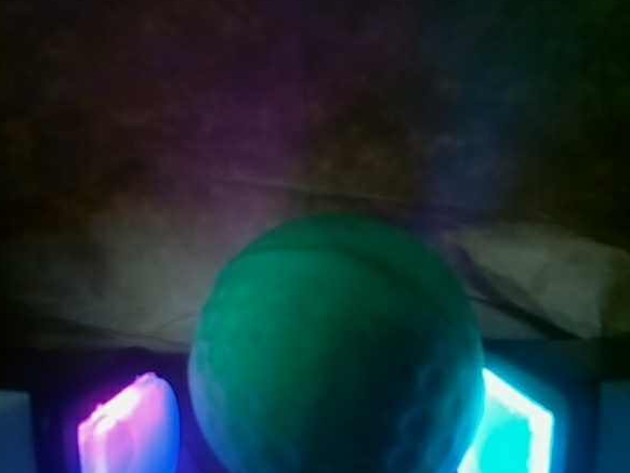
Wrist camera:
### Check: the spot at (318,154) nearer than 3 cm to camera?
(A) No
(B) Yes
A

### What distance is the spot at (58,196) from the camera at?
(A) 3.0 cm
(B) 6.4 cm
B

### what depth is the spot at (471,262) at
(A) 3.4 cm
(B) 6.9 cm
B

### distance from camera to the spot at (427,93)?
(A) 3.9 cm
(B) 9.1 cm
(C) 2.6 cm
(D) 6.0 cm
D

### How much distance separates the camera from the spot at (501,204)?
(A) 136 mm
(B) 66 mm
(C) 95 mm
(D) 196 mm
B

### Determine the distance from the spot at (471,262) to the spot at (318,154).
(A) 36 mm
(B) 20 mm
A

